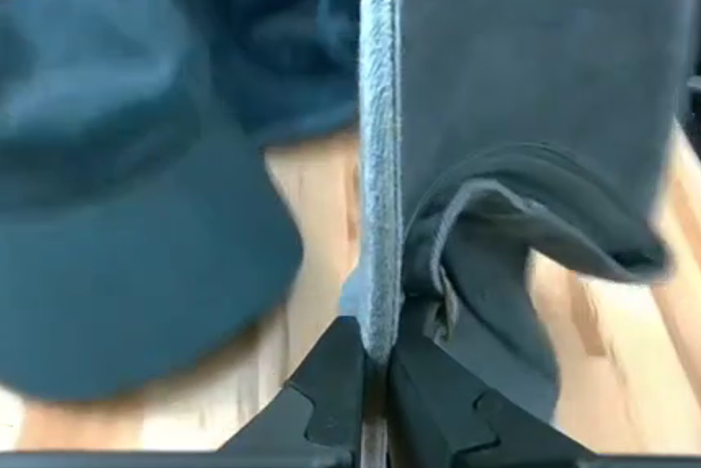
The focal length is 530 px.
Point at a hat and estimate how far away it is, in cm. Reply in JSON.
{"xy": [49, 159], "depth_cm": 19.2}
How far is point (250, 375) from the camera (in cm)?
22.2
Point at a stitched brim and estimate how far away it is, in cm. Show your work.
Position in the image: (85, 297)
Endpoints: (83, 203), (123, 390)
Span in the image = √((123 - 83)² + (390 - 203)²) = 191 px
Actual span ≈ 7.2 cm
Depth = focal length · actual span / span in the image = 530 · 7.2 / 191 = 20.0 cm
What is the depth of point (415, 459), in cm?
7.6
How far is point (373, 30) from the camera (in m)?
0.088
